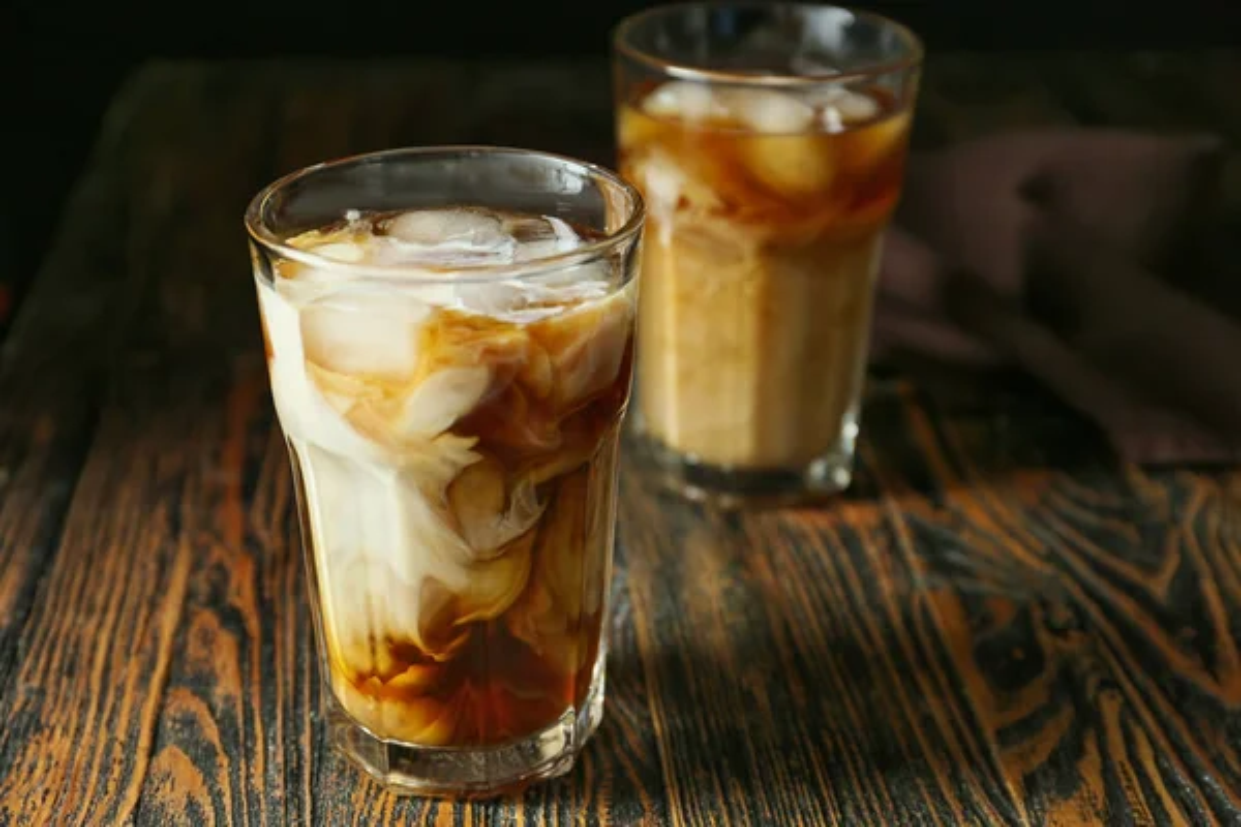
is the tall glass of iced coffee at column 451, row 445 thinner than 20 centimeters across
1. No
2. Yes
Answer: 2. Yes
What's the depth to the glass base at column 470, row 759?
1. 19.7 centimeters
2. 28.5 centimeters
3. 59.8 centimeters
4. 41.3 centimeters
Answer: 3. 59.8 centimeters
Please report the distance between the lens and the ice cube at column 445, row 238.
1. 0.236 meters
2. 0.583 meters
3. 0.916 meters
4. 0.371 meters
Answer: 2. 0.583 meters
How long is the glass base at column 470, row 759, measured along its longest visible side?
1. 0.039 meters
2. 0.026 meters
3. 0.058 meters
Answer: 3. 0.058 meters
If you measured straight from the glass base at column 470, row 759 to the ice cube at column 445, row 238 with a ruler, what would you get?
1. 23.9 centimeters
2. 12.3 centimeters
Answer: 2. 12.3 centimeters
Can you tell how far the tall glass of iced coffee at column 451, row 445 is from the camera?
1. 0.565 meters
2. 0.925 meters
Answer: 1. 0.565 meters
